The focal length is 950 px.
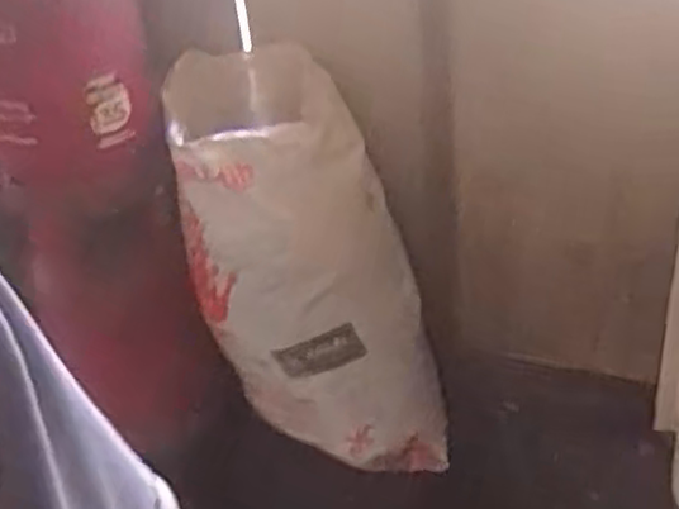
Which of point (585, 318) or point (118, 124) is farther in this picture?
point (585, 318)

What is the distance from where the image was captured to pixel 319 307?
1.73 meters

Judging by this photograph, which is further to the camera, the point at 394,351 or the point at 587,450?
the point at 587,450

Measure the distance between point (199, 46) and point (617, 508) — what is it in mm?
1215

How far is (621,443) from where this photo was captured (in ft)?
6.59

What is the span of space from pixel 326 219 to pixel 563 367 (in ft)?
2.25

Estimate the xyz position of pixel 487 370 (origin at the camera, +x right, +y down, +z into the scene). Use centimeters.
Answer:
(34.2, 26.9, 219.0)

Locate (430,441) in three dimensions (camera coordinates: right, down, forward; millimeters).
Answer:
(171, 354, 1794)

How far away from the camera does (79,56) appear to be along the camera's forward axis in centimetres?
160.5

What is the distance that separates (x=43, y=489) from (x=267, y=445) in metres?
1.73

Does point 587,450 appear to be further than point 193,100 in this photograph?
Yes

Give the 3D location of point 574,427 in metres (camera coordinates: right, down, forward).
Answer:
(0.513, 0.378, 2.058)

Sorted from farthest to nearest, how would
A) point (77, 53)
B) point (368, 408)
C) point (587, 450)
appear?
point (587, 450) > point (368, 408) > point (77, 53)

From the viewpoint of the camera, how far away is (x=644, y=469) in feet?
6.52

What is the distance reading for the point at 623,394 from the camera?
196.7cm

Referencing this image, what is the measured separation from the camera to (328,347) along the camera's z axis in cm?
172.0

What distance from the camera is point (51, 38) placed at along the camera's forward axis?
1592 millimetres

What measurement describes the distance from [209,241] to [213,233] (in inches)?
0.66

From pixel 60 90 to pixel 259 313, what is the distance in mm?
510

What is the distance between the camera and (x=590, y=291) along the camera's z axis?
2.03 meters

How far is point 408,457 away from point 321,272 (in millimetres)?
406

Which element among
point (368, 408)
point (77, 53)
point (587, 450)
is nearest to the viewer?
point (77, 53)

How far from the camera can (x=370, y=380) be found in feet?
5.77
